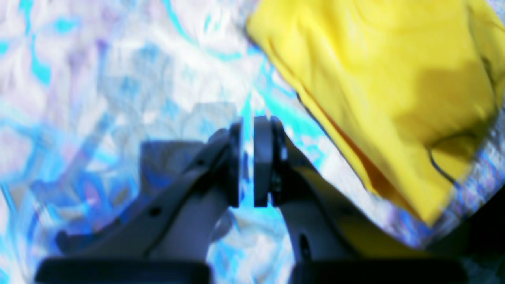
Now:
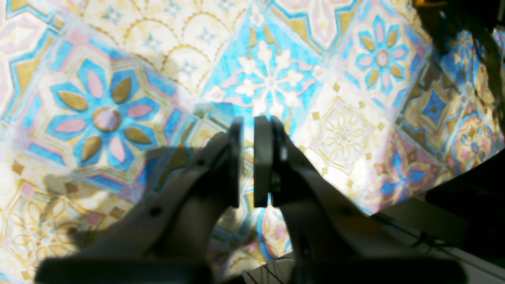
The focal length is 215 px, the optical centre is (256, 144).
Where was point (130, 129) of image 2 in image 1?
hidden
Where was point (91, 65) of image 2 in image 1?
[89, 181]
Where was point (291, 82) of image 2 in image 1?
hidden
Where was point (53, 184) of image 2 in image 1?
out of view
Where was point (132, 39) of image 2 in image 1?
[130, 148]
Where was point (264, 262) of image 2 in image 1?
out of view
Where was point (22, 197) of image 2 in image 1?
out of view
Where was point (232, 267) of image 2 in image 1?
out of view
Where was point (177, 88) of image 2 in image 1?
hidden
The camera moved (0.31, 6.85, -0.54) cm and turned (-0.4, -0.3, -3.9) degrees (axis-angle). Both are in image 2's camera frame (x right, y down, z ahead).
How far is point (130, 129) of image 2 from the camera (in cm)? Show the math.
Match in image 1: hidden, so can't triangulate
Depth ~ 15.1 cm
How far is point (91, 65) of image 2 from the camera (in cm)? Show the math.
Match in image 1: (89, 181)
Lens distortion: small
With the camera's turn undone = (89, 181) rotated by (0.4, 0.3, 3.9) degrees = (89, 168)
Shift in y = 168 - 65 = 103 px
Pixels from centre = 168 - 144 = 24 px
Depth = (focal length * move down - pixels from centre * move ahead) / shift = (215 * 6.85 - 24 * (-0.54)) / 103 = (1472.75 - (-12.96)) / 103 = 1485.71 / 103 = 14.4 cm
